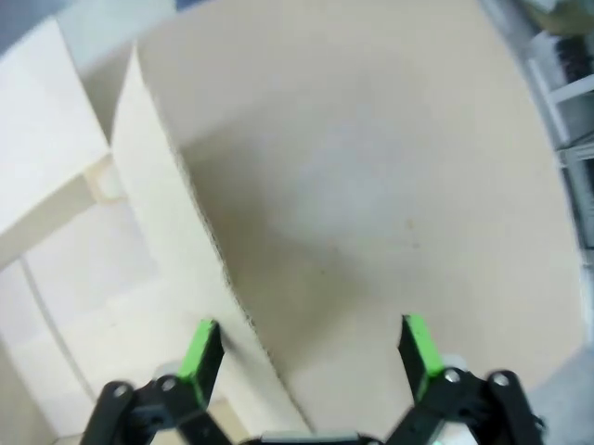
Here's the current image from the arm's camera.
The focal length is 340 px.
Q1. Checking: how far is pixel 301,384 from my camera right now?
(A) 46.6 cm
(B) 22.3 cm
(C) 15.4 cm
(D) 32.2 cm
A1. D

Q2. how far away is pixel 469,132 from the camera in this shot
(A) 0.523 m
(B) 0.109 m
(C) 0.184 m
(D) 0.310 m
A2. D

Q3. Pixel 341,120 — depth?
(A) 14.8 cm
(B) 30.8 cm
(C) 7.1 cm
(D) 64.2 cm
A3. B

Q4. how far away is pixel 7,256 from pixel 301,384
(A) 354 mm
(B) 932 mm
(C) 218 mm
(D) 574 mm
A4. A

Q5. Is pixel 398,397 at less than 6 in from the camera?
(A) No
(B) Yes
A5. A

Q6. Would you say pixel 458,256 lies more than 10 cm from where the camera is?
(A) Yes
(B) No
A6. A

